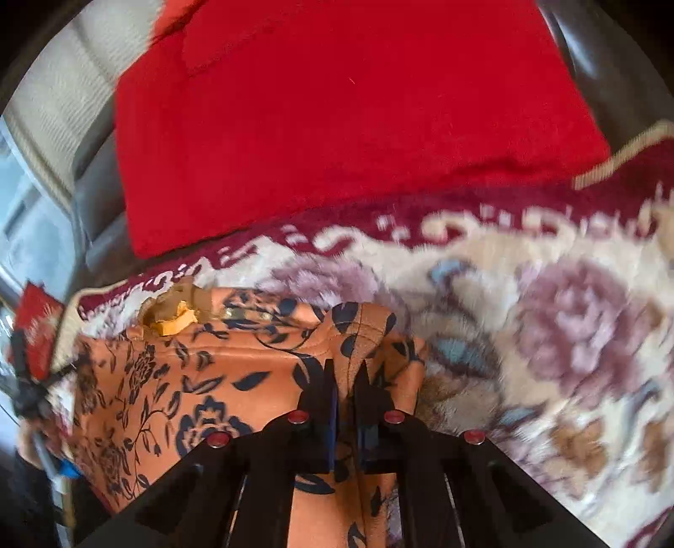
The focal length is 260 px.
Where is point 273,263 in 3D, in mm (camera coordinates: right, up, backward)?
(-74, 31, -277)

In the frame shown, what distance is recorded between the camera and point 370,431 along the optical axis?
7.9cm

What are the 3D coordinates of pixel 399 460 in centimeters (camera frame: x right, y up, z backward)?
(1.8, -5.2, -6.7)

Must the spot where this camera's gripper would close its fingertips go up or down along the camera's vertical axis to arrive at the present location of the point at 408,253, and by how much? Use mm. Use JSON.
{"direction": "up", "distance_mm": 73}

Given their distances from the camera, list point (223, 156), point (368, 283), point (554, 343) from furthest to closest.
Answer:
point (223, 156) → point (368, 283) → point (554, 343)

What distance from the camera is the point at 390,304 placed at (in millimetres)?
210

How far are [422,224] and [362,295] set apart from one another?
0.346 feet

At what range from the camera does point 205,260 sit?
13.00 inches

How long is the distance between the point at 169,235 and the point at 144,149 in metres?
0.189

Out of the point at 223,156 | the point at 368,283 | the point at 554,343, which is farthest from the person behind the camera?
the point at 223,156

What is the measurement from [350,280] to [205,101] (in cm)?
36.4

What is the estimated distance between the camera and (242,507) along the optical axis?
0.043 meters

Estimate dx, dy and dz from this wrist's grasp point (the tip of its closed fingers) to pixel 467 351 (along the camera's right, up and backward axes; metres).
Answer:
(0.089, -0.006, -0.038)

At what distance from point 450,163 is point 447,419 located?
0.891ft

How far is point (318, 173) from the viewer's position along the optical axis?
0.304 m

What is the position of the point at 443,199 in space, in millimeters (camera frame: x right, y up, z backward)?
(119, 107, -272)

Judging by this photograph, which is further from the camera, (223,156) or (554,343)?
(223,156)

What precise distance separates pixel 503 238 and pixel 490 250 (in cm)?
2.5

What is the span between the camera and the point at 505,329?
166 millimetres

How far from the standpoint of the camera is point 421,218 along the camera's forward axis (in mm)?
263

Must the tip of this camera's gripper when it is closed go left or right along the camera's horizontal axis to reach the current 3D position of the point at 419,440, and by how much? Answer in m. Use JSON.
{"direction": "right", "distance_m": 0.023}

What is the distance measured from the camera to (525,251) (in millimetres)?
199

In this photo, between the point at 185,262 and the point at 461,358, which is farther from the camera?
the point at 185,262

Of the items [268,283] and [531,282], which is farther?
[268,283]

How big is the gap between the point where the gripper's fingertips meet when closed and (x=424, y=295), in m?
0.108

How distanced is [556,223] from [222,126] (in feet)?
1.474

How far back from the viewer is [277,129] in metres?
0.287
